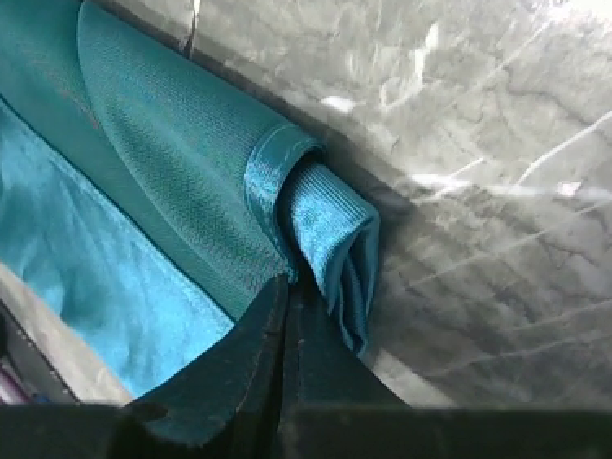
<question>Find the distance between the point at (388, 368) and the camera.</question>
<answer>Approximately 14.8 cm.</answer>
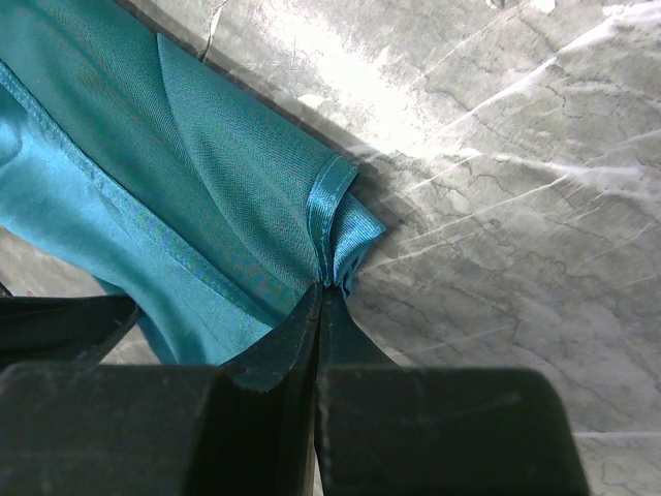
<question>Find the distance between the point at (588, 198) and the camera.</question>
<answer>Approximately 9.8 cm.</answer>
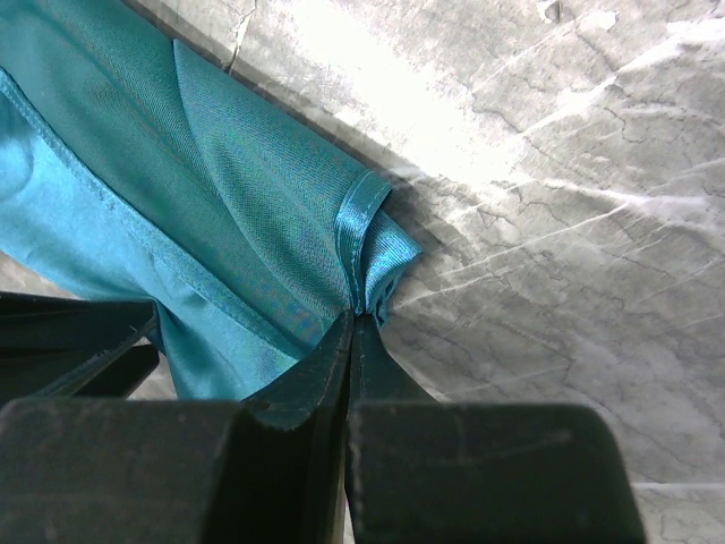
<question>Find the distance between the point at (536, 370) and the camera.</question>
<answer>Approximately 12.8 cm.</answer>
